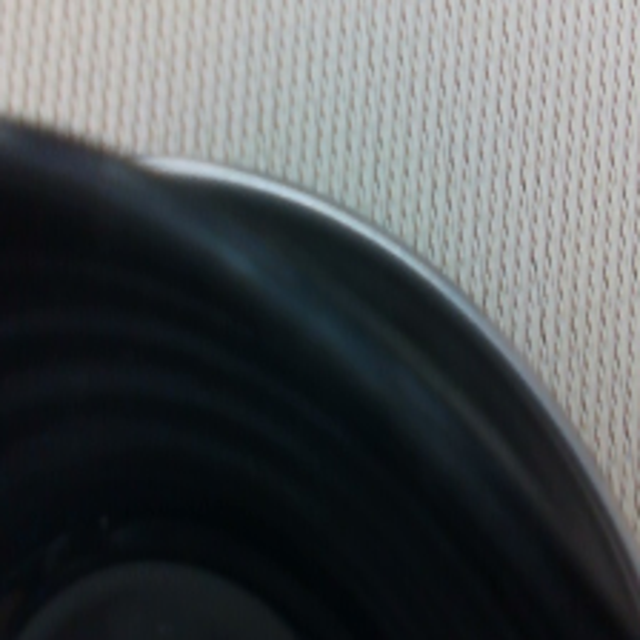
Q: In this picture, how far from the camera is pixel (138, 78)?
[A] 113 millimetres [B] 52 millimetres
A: [A]
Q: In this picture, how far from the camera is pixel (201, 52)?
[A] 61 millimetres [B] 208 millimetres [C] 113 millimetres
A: [C]
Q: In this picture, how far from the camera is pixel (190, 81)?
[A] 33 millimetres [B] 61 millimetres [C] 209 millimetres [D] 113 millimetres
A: [D]
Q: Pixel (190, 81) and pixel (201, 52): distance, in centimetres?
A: 0.4 centimetres
